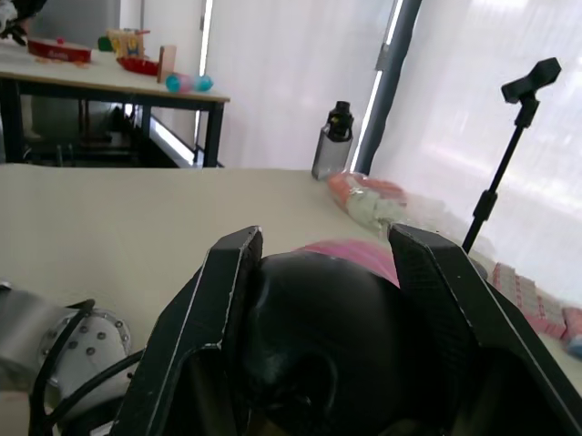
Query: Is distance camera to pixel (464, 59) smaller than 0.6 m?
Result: no
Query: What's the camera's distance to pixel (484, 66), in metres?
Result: That's 0.84 m.
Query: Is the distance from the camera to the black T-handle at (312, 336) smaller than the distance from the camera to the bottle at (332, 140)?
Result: yes
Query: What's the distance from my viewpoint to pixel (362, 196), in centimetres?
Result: Its depth is about 75 cm.
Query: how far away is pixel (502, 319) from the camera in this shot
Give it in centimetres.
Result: The depth is 6 cm.
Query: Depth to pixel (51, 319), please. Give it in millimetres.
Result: I'd estimate 258 mm.
